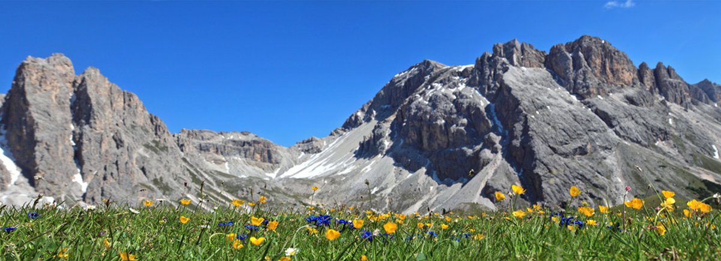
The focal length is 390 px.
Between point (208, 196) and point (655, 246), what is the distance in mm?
6413

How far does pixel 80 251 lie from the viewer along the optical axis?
3.51m

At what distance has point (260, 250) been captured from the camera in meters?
4.14

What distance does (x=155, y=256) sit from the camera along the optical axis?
384 cm

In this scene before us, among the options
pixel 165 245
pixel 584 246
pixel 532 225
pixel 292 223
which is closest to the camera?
pixel 584 246

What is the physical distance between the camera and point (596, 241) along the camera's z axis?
404 cm

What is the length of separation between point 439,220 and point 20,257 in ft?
24.0

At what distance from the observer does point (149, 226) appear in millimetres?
5977

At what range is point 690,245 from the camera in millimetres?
3631

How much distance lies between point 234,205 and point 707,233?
21.2 feet

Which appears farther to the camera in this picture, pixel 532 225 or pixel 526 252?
pixel 532 225

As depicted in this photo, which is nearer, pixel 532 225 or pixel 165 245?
pixel 165 245

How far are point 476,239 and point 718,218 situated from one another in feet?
13.3

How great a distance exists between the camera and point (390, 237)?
480 cm

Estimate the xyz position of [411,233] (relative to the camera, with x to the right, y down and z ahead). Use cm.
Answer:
(71, 143, 543)

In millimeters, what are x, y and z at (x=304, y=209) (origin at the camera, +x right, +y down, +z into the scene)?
(-1415, 1998, 9836)

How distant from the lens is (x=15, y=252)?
132 inches

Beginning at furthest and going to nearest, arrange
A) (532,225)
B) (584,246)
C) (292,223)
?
(292,223) → (532,225) → (584,246)

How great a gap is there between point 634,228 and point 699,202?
1.10 m

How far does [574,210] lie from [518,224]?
515 centimetres

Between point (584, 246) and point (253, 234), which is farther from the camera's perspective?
point (253, 234)

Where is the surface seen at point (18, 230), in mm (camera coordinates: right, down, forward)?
(-4471, 1311, 5102)

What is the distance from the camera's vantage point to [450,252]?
4.03m
